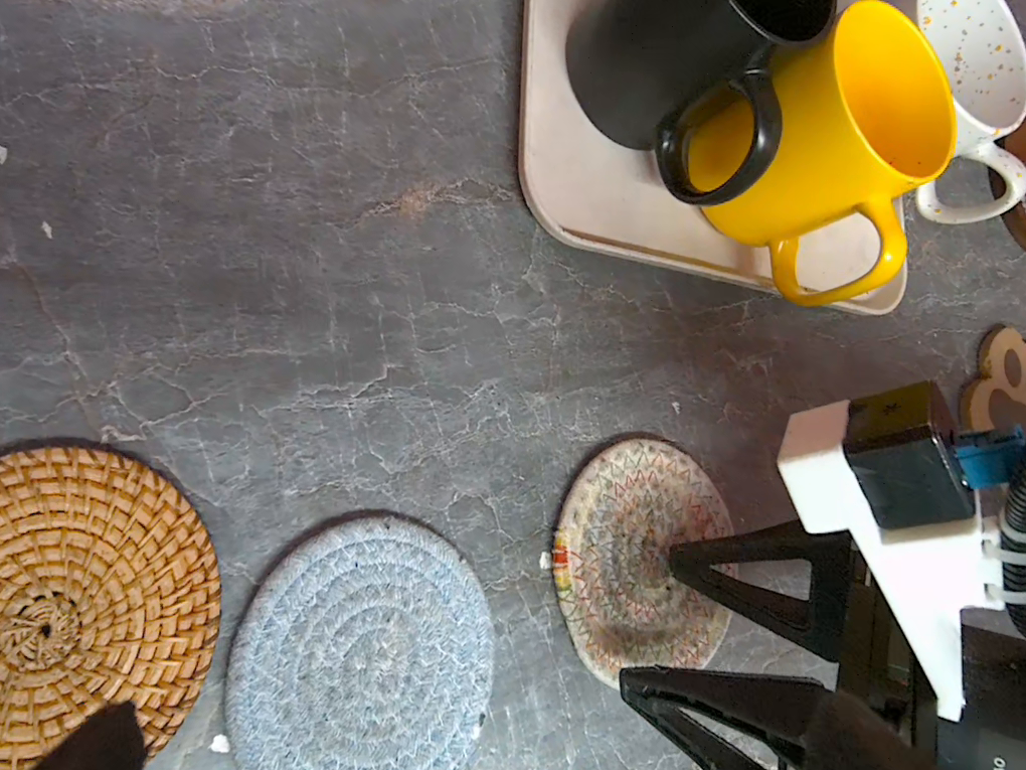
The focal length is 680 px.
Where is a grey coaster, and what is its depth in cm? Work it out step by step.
Location: (365, 649)
Endpoints: (233, 655), (487, 706)
Size in the image = √((487 − 233)² + (706 − 655)²) = 259 px
True size ≈ 10.2 cm
Distance from the camera = focal length × true size ÷ size in the image = 680 × 10.2 ÷ 259 = 26.8 cm
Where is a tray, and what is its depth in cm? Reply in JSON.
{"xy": [600, 200], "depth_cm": 34.8}
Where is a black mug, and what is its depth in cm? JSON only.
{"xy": [694, 49], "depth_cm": 29.0}
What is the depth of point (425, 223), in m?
0.308
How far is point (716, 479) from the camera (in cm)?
35.2
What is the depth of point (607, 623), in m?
0.305
